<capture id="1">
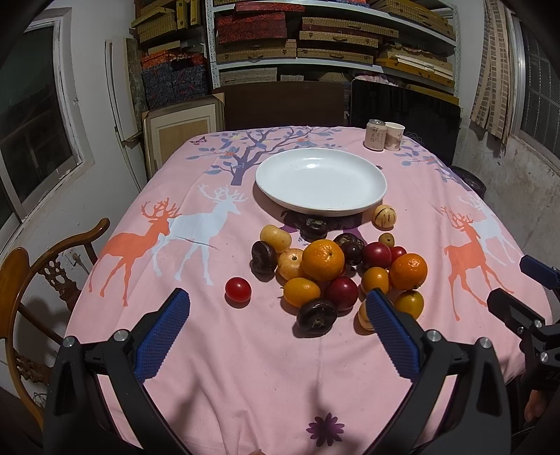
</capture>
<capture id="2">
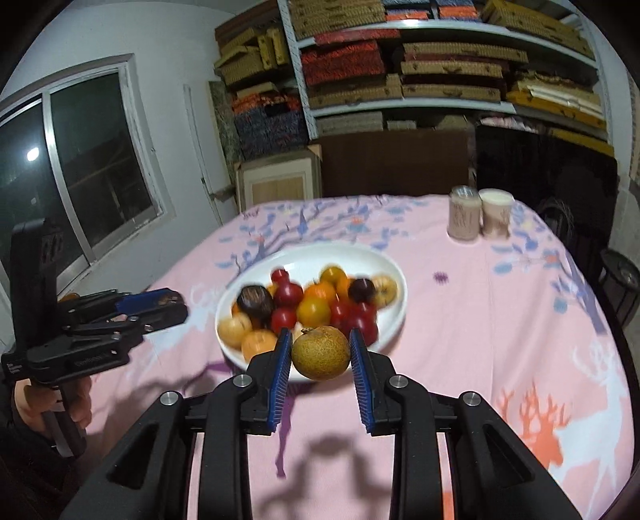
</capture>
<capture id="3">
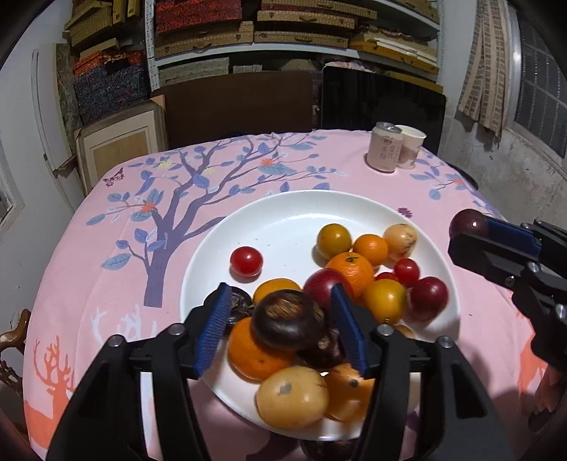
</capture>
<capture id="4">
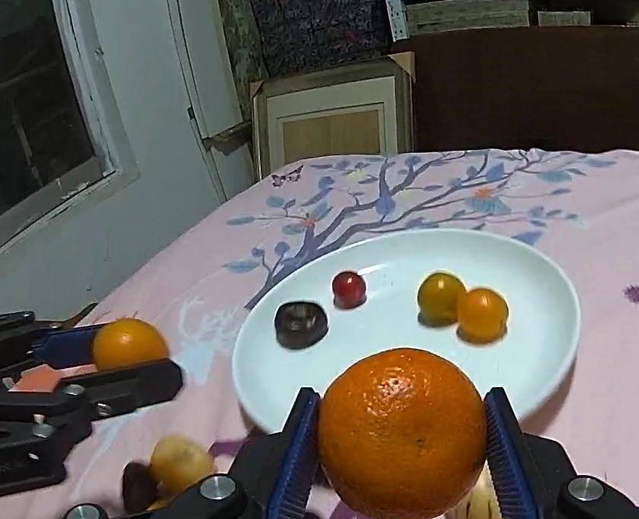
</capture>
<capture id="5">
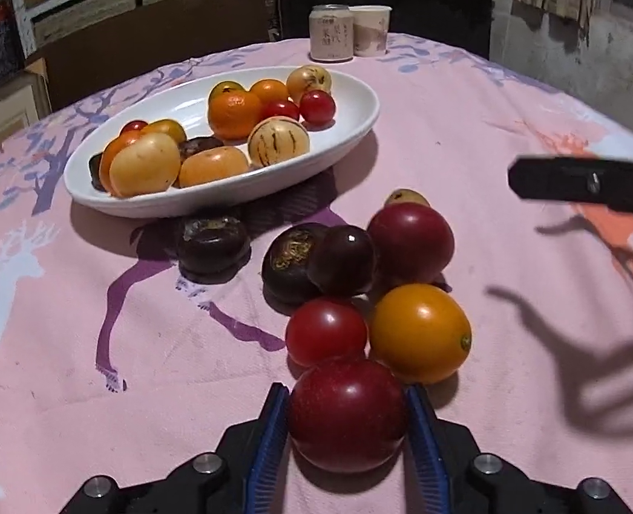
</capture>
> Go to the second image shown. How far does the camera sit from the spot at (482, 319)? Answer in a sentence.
It's about 257 millimeters away.
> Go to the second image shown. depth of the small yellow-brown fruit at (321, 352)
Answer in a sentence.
I'd estimate 109 millimeters.
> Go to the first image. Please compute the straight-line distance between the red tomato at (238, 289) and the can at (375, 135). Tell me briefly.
About 581 millimeters, straight-line.
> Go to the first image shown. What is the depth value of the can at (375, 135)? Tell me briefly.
Close to 552 millimeters.
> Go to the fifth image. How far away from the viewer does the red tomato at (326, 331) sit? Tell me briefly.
131 millimeters or so.
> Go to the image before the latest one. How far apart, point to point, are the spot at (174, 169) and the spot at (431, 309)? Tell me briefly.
Straight line: 1410 millimeters.
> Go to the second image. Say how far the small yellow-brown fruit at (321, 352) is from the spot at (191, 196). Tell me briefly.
roughly 1592 millimeters
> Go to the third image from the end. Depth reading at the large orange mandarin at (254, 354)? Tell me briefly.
Approximately 119 millimeters.
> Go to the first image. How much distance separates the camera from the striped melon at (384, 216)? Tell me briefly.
Roughly 316 millimeters from the viewpoint.
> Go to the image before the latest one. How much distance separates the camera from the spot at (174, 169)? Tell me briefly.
Approximately 1570 millimeters.
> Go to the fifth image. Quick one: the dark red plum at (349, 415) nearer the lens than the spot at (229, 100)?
yep
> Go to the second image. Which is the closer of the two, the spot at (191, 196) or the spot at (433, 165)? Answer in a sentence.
The spot at (433, 165) is in front.
